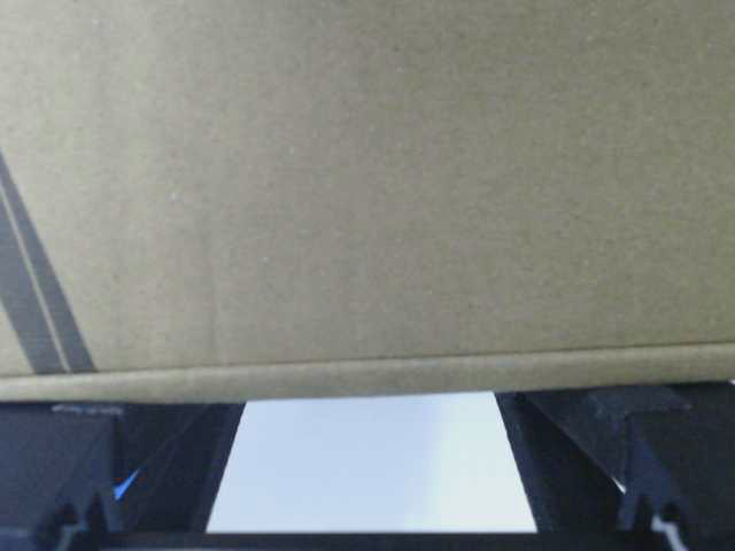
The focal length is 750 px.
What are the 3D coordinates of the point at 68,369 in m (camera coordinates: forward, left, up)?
(0.096, 0.038, -0.011)

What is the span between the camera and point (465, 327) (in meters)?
0.09

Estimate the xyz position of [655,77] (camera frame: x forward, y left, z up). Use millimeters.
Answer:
(82, -32, 23)

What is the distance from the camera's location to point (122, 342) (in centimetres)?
9.4

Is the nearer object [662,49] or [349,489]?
[662,49]

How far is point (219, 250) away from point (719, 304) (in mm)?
62

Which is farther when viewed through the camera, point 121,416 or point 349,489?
point 349,489

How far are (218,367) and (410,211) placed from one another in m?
0.03

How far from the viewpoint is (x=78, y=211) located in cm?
8.8

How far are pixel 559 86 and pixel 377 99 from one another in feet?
0.07

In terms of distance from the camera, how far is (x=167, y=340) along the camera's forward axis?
94mm

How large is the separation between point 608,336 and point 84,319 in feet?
0.21

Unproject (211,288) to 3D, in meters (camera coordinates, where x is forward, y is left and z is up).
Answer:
(0.091, 0.018, 0.000)

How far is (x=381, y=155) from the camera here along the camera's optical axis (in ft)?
0.28

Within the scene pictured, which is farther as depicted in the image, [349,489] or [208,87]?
[349,489]

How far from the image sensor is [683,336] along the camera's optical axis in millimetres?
94

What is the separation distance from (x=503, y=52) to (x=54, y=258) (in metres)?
0.06

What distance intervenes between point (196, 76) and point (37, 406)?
1.82 inches

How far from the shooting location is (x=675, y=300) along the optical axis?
3.64 inches

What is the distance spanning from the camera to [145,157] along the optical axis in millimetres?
85

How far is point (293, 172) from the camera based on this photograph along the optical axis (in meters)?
0.09
